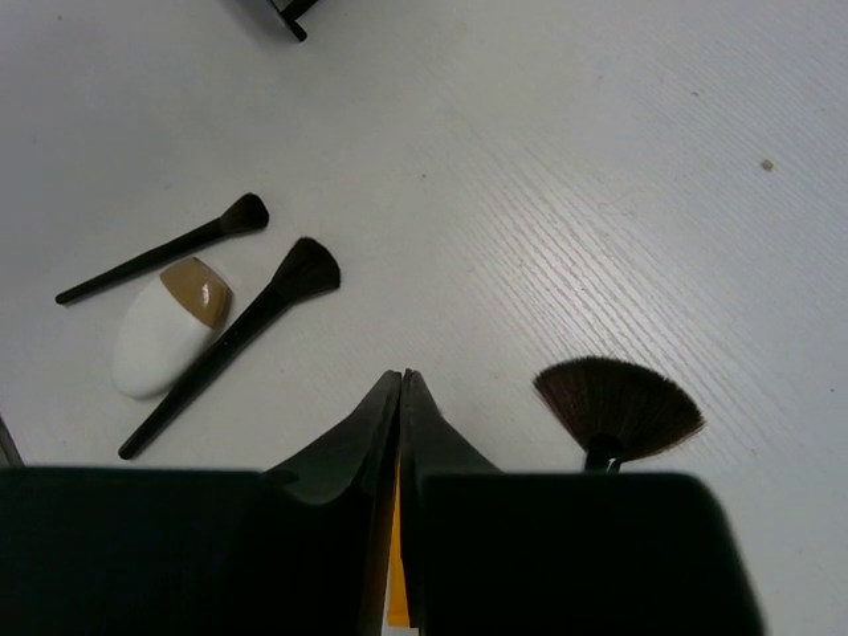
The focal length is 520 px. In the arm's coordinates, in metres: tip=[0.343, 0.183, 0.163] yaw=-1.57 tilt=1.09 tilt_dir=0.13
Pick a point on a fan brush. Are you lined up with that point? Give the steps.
Fan brush: pixel (626, 414)
Spot straight below the gripper: (476, 404)
Offset right in the picture ≈ 0.077 m
Offset up in the picture ≈ -0.005 m
Picture right, in the arm's axes = (cos(yaw), sin(yaw)) = (cos(-1.57), sin(-1.57)) = (0.001, -1.000)
Picture up, in the arm's axes = (-sin(yaw), cos(yaw)) = (1.000, 0.001)
Move = offset right · picture right + offset up · picture up = 0.077 · (0.001, -1.000) + (-0.005) · (1.000, 0.001) = (-0.005, -0.077) m
Target = tip + move = (0.343, 0.183) + (-0.005, -0.077) = (0.338, 0.106) m
Length of the move = √((-0.005)² + (-0.077)²) = 0.077 m
Lined up (within 0.02 m)? 0.077 ≥ 0.02, so no
